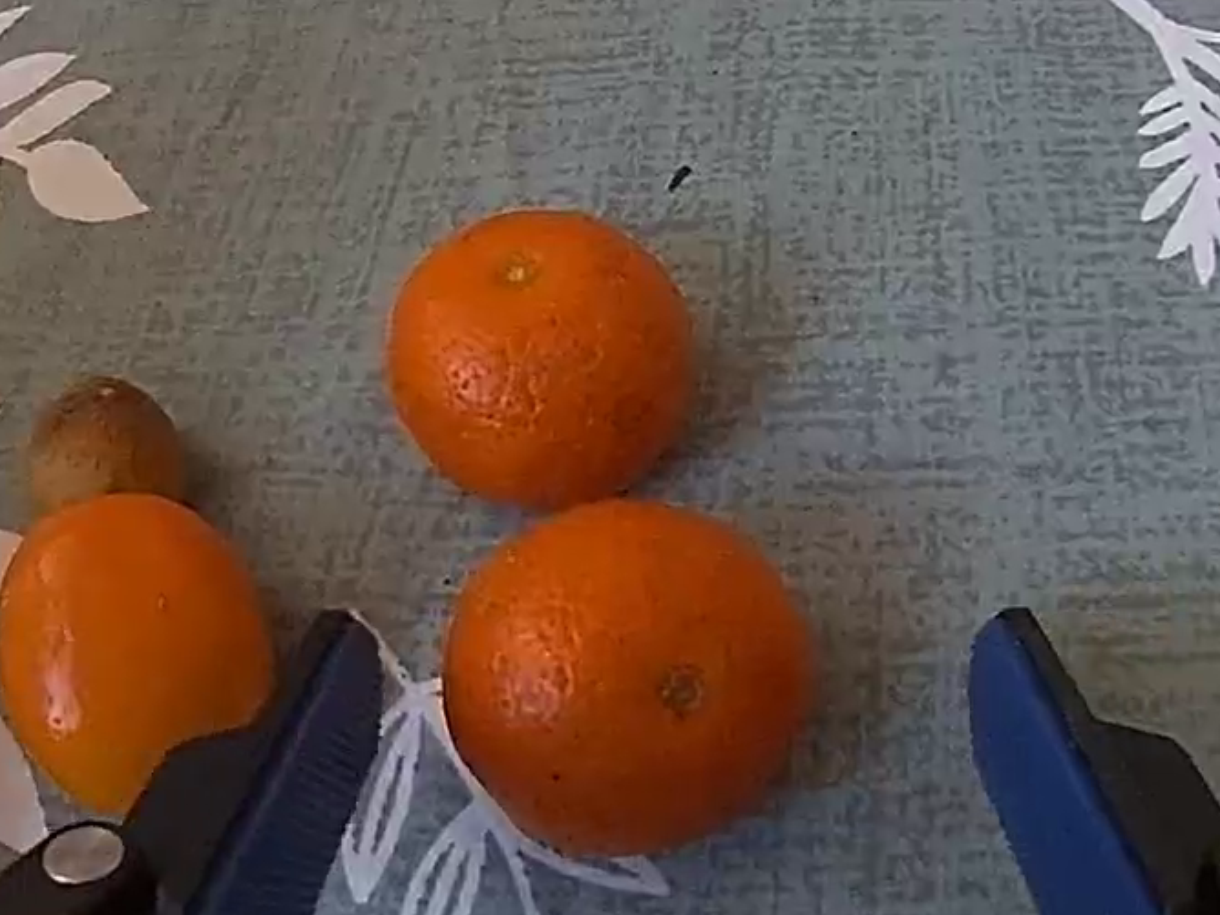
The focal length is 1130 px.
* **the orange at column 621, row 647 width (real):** 4 centimeters.
